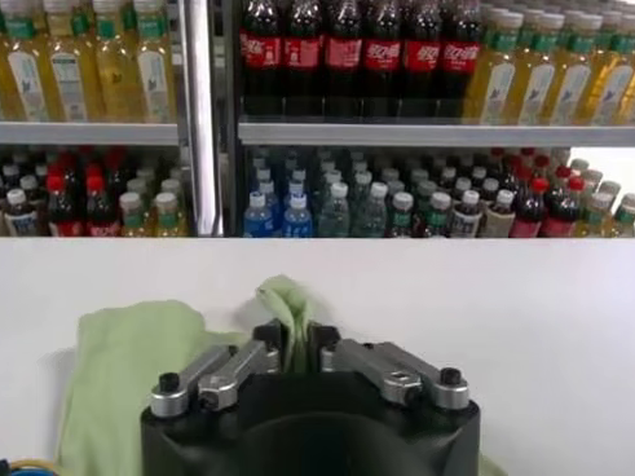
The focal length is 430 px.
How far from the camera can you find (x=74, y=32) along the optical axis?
2.279 ft

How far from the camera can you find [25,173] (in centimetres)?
90.1

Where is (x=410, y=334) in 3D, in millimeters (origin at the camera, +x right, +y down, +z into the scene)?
(48, 50, 227)

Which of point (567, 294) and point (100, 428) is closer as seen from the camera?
point (100, 428)

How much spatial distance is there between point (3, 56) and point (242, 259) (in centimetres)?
71.9

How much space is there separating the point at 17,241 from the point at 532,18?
86.6 cm

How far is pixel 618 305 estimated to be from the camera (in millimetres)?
262

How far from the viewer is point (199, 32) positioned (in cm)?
59.5

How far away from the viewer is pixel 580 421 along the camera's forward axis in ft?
0.622

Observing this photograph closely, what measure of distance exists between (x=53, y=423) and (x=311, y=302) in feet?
0.433

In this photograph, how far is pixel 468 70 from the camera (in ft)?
2.618

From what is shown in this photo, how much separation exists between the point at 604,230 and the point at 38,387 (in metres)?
1.099

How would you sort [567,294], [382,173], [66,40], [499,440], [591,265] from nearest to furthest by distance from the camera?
[499,440], [567,294], [591,265], [66,40], [382,173]

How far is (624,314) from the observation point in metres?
0.255

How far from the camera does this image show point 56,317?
0.701 ft

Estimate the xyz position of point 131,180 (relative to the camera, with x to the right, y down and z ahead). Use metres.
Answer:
(-0.398, -0.123, 0.887)

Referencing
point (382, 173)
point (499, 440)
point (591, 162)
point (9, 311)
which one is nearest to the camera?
point (499, 440)

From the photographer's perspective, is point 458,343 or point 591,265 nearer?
point 458,343

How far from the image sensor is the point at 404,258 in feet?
0.947

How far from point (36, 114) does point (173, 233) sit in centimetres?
32.2

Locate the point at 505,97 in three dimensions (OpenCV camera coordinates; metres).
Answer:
(0.348, -0.262, 0.828)

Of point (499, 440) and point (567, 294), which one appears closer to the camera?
point (499, 440)

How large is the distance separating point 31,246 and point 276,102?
0.590 meters
